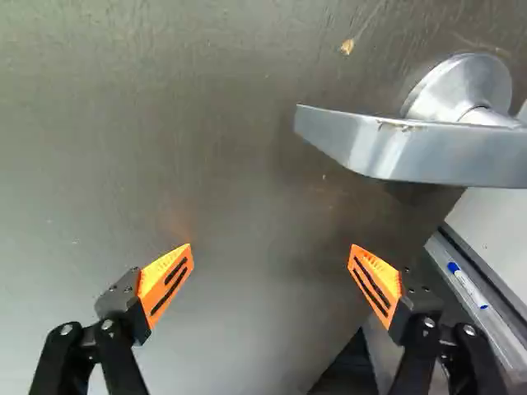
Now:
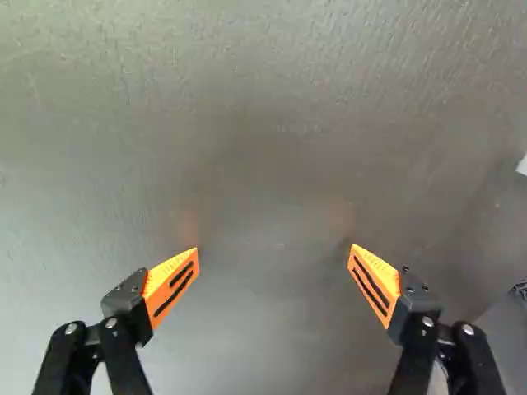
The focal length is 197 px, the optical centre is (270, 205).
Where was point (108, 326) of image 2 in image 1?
on the gripper
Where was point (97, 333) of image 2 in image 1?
on the gripper
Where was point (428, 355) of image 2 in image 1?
on the gripper
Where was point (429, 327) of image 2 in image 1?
on the gripper
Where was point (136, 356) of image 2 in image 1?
on the gripper
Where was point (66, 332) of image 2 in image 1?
on the gripper
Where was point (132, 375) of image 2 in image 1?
on the gripper
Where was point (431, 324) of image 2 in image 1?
on the gripper
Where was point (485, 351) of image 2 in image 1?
on the gripper
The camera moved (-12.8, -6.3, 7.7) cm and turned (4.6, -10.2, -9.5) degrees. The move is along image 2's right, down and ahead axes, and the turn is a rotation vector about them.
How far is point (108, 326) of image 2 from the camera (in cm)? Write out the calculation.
Match in image 1: it moves with the camera, so can't triangulate
Estimated depth ≈ 9.8 cm
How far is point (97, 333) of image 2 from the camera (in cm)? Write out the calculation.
Match in image 1: it moves with the camera, so can't triangulate
Estimated depth ≈ 10.1 cm
